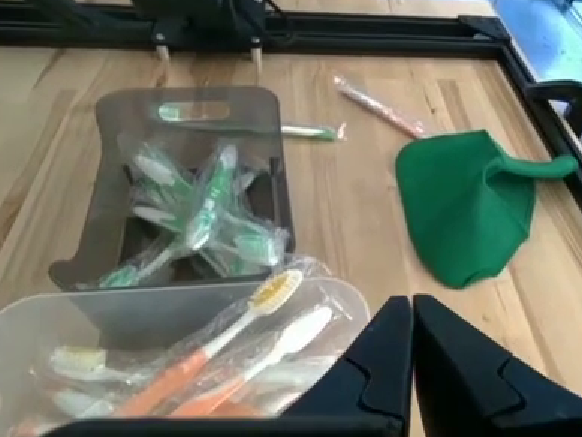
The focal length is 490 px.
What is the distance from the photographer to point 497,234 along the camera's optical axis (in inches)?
15.11

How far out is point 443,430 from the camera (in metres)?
0.072

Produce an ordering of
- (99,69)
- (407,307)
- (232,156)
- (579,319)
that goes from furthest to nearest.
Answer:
(99,69), (232,156), (579,319), (407,307)

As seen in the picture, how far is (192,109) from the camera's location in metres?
0.439

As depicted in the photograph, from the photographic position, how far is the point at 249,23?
0.598 m

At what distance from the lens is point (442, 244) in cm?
38.4

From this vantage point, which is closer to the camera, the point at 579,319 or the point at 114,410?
the point at 114,410

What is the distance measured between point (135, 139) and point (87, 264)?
107 mm

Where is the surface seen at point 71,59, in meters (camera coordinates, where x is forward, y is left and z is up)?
(0.597, 0.244, 0.180)

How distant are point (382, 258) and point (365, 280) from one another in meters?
0.027

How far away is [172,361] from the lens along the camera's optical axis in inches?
10.48

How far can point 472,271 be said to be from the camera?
1.220 ft

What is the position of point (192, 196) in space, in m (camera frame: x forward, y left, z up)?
(0.377, 0.071, 0.016)

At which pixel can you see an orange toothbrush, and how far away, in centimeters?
(377, 102), 54.2 centimeters

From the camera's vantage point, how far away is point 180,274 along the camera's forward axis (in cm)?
36.2

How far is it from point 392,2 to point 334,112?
0.283 metres

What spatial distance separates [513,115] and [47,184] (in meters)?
0.478

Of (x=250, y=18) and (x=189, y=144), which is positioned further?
(x=250, y=18)
